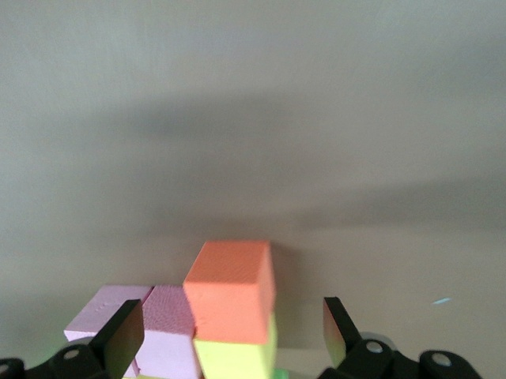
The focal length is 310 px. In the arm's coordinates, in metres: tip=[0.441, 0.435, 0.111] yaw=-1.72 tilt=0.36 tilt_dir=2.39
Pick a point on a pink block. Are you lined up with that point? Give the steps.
Pink block: at (109, 298)
Going straight down, the gripper lands at: (267, 209)
Error right in the picture ≈ -0.165 m
Error up in the picture ≈ -0.112 m
Picture right, in the arm's axes = (cos(yaw), sin(yaw)) = (cos(-1.72), sin(-1.72)) = (-0.149, -0.989)
Picture up, in the arm's axes = (-sin(yaw), cos(yaw)) = (0.989, -0.149)
Move = error right × picture right + error up × picture up = -0.165 × (-0.149, -0.989) + (-0.112) × (0.989, -0.149) = (-0.086, 0.180) m
New position = tip + move = (0.441, 0.435) + (-0.086, 0.180) = (0.355, 0.615) m
Distance to move = √((-0.086)² + 0.180²) = 0.199 m
Lined up (within 0.02 m)? 0.199 ≥ 0.02, so no
